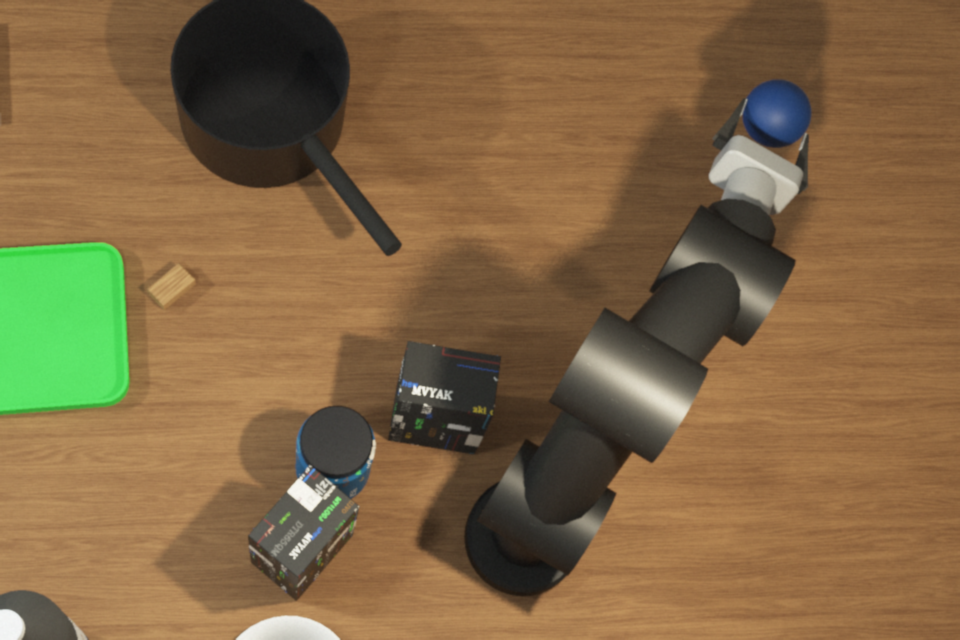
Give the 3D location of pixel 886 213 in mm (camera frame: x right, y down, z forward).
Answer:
(498, -131, 1932)

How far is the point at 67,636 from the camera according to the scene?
1436 mm

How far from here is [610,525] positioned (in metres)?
1.768

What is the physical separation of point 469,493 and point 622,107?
20.52 inches

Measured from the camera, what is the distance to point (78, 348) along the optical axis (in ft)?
5.763

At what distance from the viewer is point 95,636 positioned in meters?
1.665

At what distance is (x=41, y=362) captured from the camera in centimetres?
174.7

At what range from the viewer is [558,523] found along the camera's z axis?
60.36 inches

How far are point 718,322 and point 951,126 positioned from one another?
69.7cm

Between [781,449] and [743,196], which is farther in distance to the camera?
[781,449]

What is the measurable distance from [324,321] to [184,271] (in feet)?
0.550

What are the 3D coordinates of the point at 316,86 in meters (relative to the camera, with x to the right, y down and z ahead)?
(-0.196, -0.280, 1.890)

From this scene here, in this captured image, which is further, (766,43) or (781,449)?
(766,43)

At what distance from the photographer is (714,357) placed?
1.846m

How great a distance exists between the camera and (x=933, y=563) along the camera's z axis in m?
1.799

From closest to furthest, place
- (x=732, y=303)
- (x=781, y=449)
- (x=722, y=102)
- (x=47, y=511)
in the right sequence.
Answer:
(x=732, y=303) < (x=47, y=511) < (x=781, y=449) < (x=722, y=102)

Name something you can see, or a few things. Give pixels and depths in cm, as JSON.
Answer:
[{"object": "ball", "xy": [777, 113], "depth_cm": 164.4}, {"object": "block", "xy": [171, 286], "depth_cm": 177.5}]

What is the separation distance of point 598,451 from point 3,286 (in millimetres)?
748
